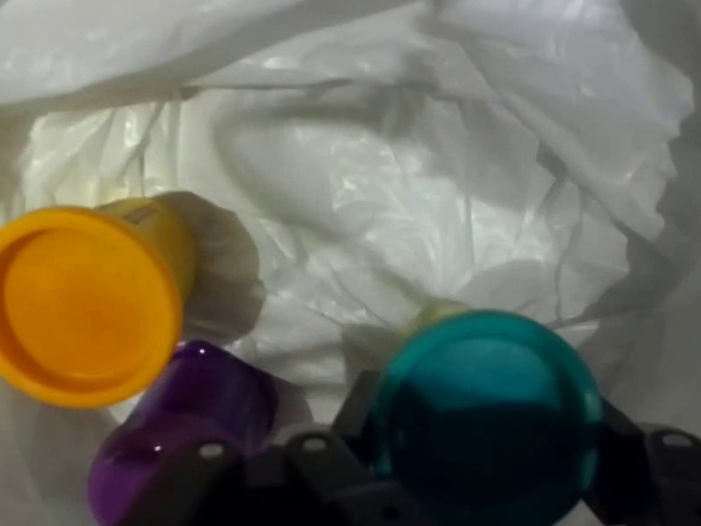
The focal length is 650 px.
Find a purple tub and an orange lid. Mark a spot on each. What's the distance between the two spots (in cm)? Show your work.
Purple tub: at (212, 388), depth ~ 19.6 cm
Orange lid: at (74, 300), depth ~ 16.0 cm
Offset across the image ~ 3.7 cm
Depth offset = 19.6 - 16.0 = 3.6 cm
Straight-line distance = sqrt(offset across the image**2 + depth offset**2) = sqrt(3.7**2 + 3.6**2) = 5.2 cm
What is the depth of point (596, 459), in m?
0.147
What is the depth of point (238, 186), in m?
0.191
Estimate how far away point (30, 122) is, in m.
0.181
